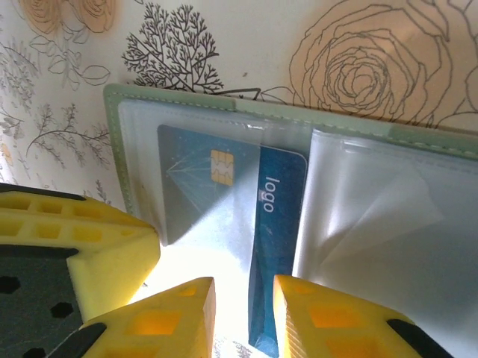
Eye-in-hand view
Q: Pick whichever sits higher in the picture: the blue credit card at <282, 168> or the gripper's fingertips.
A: the blue credit card at <282, 168>
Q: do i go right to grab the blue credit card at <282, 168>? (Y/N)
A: Y
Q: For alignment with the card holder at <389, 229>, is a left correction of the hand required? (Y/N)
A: N
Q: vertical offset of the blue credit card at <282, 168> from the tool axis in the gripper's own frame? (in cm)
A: up by 3.8 cm
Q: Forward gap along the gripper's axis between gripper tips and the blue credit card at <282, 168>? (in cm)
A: ~1.0 cm
